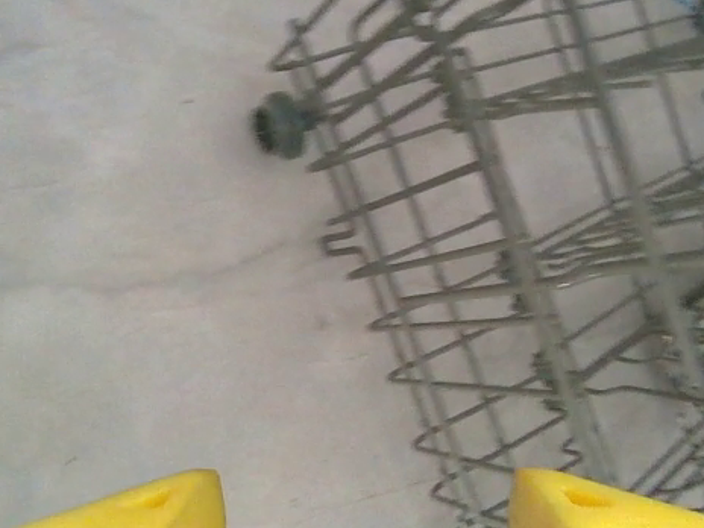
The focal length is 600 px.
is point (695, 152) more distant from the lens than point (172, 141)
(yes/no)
Yes.
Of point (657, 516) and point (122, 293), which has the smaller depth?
Point (657, 516), by the look of it.
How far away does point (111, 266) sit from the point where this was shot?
I'd estimate 289 millimeters.
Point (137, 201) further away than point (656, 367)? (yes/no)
No.
